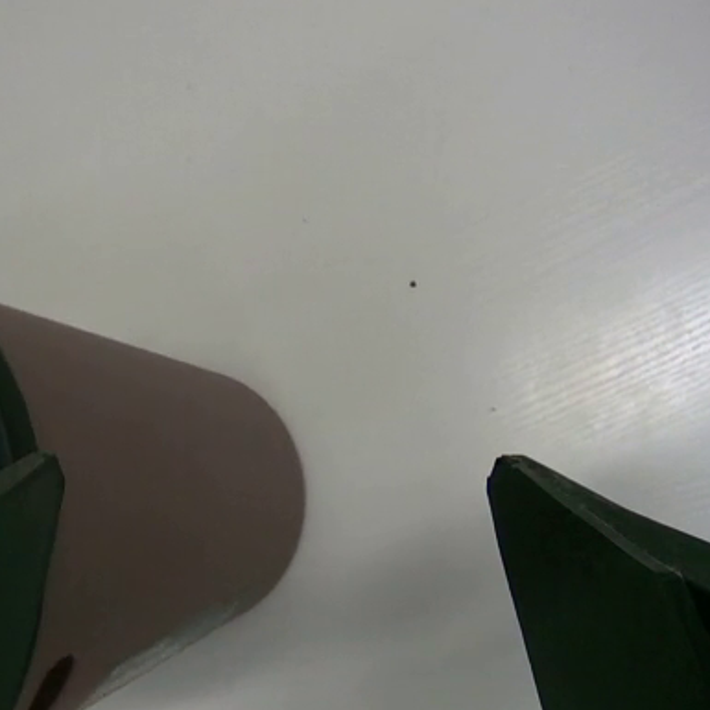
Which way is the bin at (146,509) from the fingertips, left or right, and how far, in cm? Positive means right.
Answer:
-5
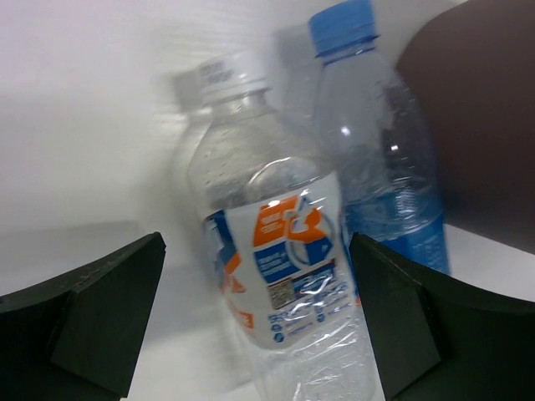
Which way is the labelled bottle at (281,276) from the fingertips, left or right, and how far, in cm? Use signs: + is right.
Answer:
1
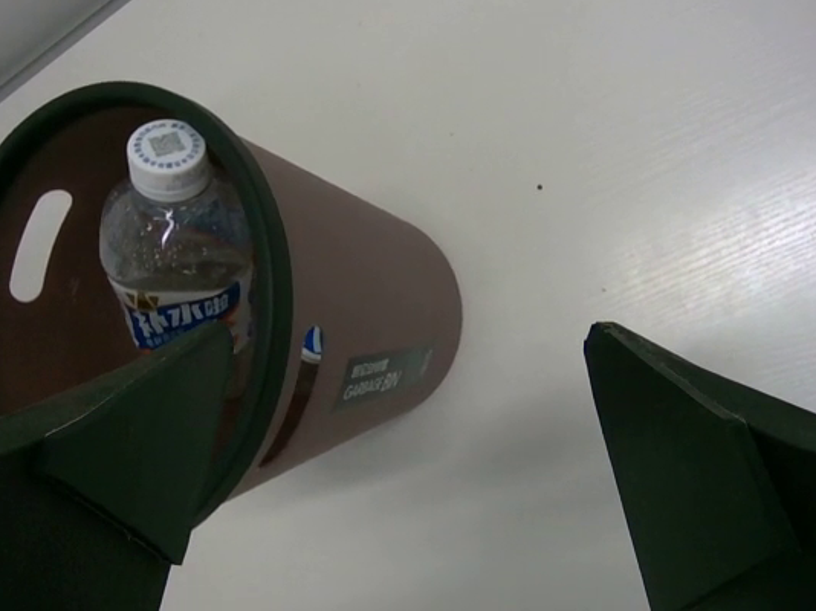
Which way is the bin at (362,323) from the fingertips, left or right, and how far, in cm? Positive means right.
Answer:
-2
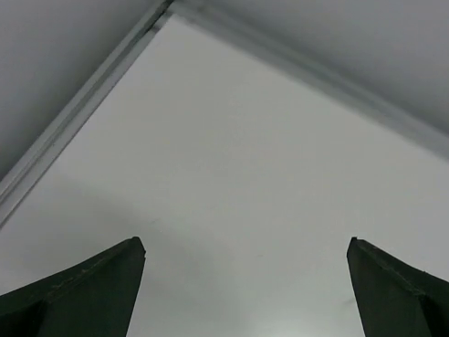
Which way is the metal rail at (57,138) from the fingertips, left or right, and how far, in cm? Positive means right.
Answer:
-22
